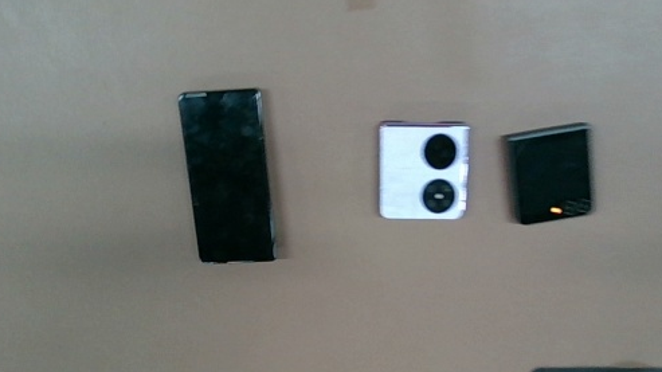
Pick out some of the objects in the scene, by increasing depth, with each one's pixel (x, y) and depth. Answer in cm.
1. black smartphone: [223, 132]; 45.5 cm
2. black square device: [549, 169]; 46.0 cm

